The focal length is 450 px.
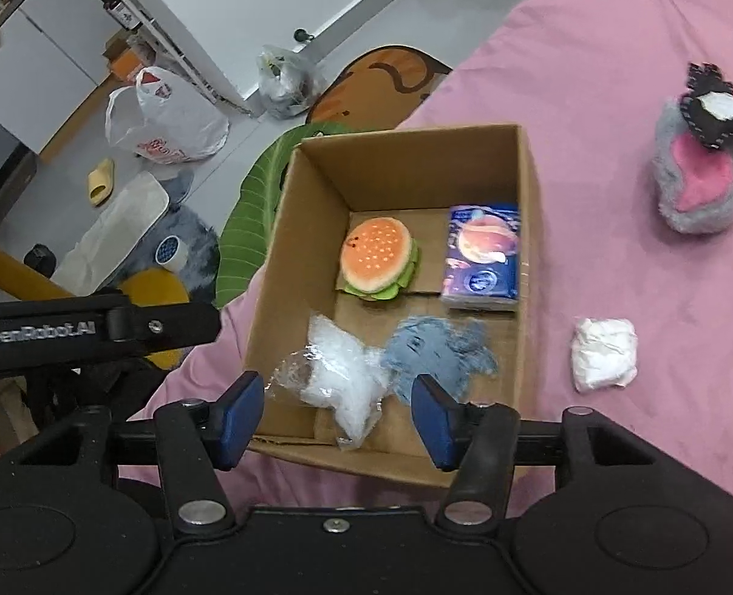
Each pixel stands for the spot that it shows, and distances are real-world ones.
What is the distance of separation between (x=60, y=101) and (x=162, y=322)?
2275 mm

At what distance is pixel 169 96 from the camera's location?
1.01 metres

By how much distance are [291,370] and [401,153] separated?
0.15 metres

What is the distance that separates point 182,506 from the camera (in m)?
0.06

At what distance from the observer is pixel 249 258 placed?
0.99 metres

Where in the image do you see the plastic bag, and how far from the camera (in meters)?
(341,385), 0.277 meters

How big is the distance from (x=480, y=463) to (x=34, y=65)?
233.0cm

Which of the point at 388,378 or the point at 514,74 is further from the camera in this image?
the point at 514,74

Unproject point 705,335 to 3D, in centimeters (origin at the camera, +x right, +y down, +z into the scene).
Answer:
(21.6, 2.7, 22.8)

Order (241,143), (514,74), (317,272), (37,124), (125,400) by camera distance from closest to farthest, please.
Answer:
(317,272) → (514,74) → (125,400) → (241,143) → (37,124)

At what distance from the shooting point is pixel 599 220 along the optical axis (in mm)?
288

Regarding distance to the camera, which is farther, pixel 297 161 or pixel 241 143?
pixel 241 143

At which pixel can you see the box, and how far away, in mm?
(526, 237), 213 mm

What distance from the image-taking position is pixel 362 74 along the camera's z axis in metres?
1.14

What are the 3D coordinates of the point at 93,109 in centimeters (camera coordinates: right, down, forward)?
(-133.4, -91.4, 179.4)

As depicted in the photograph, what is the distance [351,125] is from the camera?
1061 millimetres

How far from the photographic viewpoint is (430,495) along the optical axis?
10.17 inches

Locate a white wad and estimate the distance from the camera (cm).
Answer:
(602, 355), 23.9 cm

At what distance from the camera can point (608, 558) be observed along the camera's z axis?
4.5 cm

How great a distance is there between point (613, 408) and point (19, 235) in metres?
2.32
